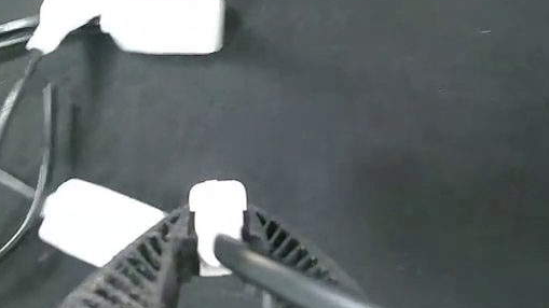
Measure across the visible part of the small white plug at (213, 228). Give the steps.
Physical size ≈ 1.3 cm
Edge pixels: (194, 228), (243, 228)
Size in the image = 243 - 194 = 49 px
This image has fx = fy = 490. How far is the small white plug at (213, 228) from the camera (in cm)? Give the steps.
Depth = focal length · physical size / size in the image = 490 · 1.3 / 49 = 13.0 cm
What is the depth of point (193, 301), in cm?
20.9
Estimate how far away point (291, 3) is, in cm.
24.6
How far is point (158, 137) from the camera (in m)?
0.23
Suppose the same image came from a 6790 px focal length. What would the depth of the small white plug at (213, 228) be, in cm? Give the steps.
Depth = focal length · physical size / size in the image = 6790 · 1.3 / 49 = 180.1 cm
